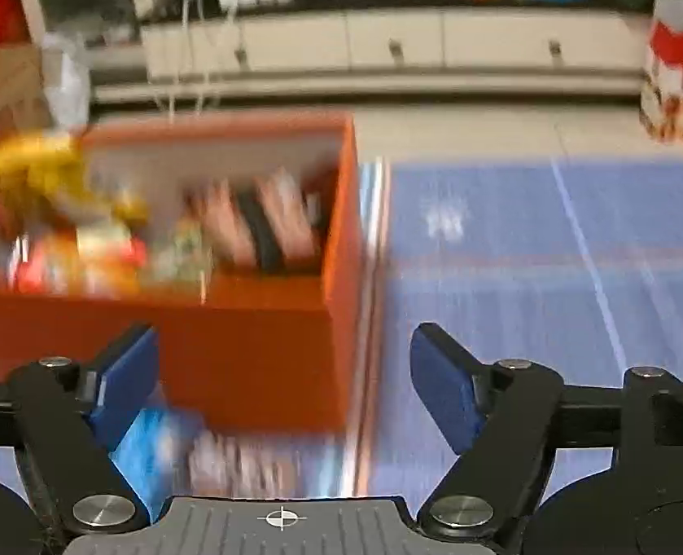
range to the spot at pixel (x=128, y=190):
41.2 centimeters.
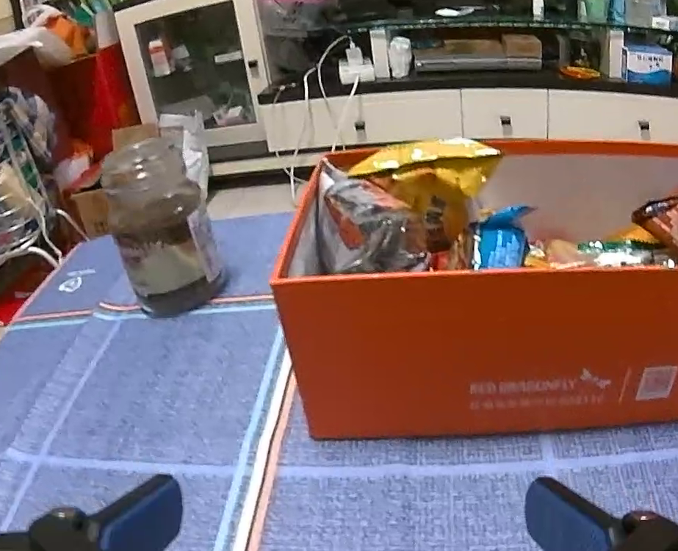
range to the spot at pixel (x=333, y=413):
27.4 centimeters.
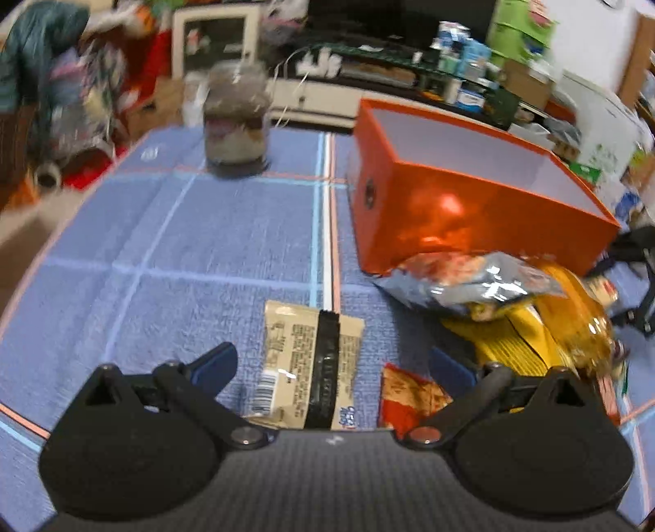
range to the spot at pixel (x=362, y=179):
26.4 centimeters.
